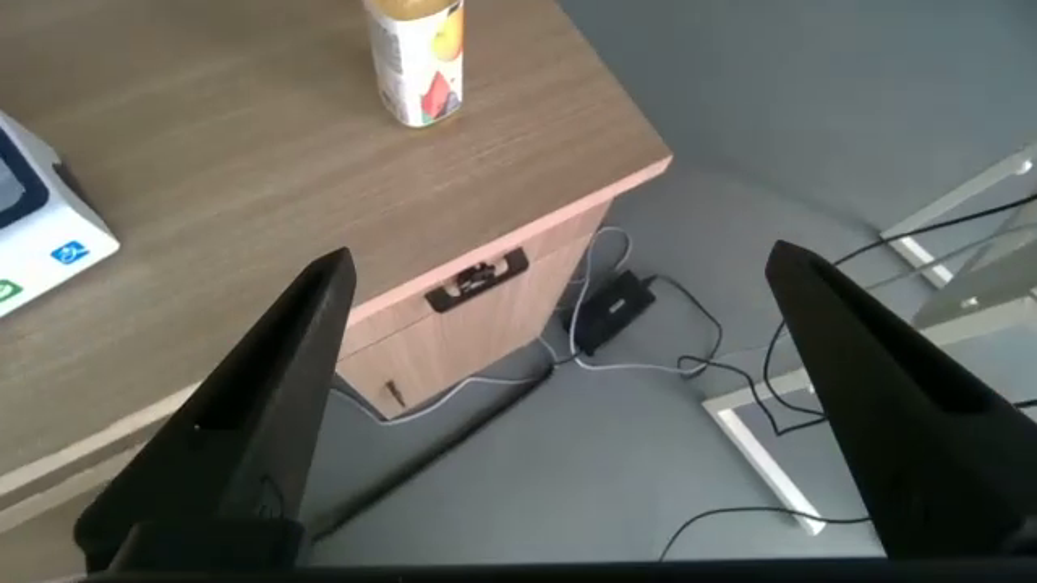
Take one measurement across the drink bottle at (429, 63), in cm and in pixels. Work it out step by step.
True size ≈ 6.4 cm
Endpoints: (375, 63), (462, 63)
Size in the image = 462 - 375 = 87 px
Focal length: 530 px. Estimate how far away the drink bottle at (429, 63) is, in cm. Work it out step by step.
Distance = focal length * true size / size in the image = 530 * 6.4 / 87 = 39.0 cm
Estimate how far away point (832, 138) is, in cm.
151.5
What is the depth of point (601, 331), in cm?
115.6
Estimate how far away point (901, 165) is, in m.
1.507
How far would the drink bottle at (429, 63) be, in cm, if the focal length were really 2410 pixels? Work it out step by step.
Distance = focal length * true size / size in the image = 2410 * 6.4 / 87 = 177.3 cm
